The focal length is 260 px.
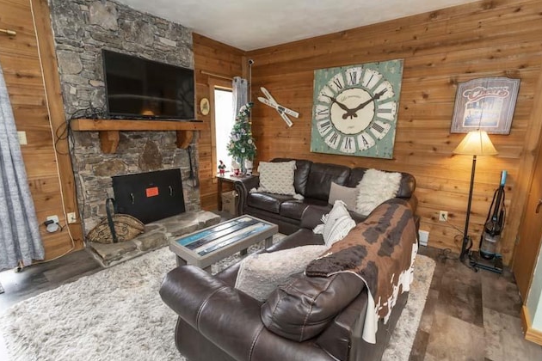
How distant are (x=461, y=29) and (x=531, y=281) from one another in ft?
8.30

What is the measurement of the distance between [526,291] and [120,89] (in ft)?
14.0

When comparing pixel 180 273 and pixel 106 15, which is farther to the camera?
pixel 106 15

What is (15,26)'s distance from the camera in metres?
2.35

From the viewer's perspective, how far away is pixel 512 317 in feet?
6.60

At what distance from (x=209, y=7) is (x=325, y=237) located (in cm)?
283

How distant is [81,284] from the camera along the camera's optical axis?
2.31 m

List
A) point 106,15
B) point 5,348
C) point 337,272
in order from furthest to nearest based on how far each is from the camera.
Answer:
1. point 106,15
2. point 5,348
3. point 337,272

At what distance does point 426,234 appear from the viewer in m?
3.21

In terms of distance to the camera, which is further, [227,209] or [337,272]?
[227,209]

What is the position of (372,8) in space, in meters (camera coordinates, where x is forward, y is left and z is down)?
(2.91, -1.14, -1.93)

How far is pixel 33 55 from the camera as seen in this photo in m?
2.46

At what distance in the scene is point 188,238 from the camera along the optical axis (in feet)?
7.36

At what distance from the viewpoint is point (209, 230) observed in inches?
95.7

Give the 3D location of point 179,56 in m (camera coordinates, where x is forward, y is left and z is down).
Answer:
(3.59, 1.26, -1.71)

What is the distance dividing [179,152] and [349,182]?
2437 millimetres

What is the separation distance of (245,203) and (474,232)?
110 inches

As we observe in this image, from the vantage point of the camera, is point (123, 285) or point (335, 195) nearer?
point (123, 285)

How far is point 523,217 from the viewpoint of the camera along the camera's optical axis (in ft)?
8.51

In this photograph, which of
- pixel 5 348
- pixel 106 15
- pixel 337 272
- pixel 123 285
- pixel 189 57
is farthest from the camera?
pixel 189 57

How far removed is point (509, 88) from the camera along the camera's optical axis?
8.46 ft

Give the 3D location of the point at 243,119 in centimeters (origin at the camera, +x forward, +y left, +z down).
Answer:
(424, 44, -99)

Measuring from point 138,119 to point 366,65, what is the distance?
9.64ft
